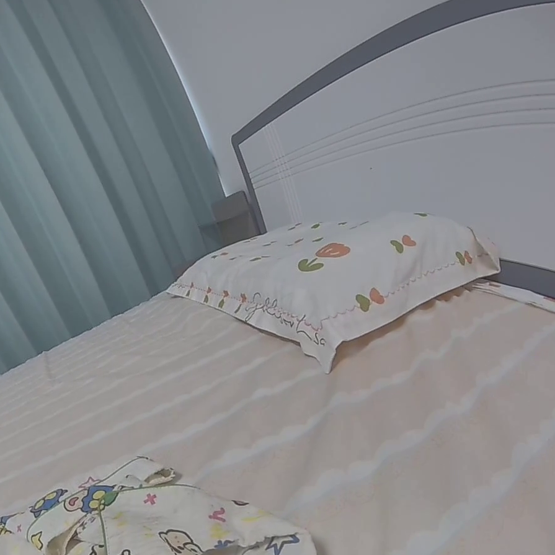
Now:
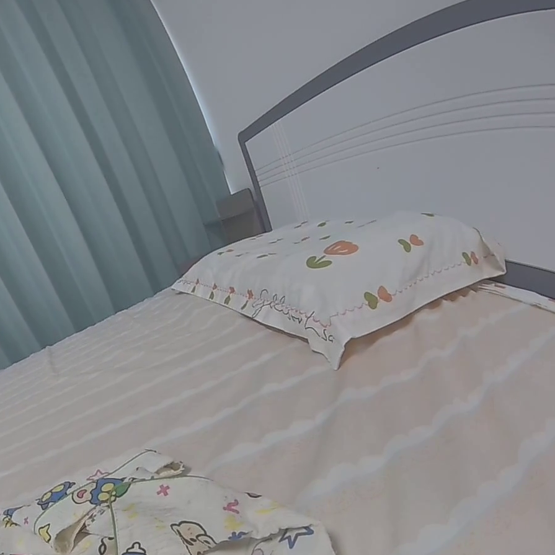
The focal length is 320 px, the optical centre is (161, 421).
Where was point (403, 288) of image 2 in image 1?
[395, 289]
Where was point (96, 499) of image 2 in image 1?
[87, 507]
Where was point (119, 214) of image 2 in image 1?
[114, 218]
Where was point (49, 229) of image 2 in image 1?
[45, 235]
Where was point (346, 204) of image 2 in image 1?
[340, 206]
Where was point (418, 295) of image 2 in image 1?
[410, 296]
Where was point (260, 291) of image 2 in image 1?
[253, 295]
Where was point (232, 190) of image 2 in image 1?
[226, 193]
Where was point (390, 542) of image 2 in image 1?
[379, 549]
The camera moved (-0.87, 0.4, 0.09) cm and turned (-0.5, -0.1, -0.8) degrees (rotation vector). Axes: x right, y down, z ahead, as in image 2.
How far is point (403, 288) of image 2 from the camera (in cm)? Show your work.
In image 1: (395, 289)
Lens distortion: too large to triangulate
Depth by eye ≈ 34.0 cm
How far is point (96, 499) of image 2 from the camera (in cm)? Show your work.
In image 1: (87, 507)
Lens distortion: small
With the camera's turn undone = (87, 507) rotated by (0.5, 0.1, 0.8) degrees = (87, 503)
Parallax in x = 87 - 96 = -9 px, too small to triangulate
Depth by eye ≈ 26.5 cm
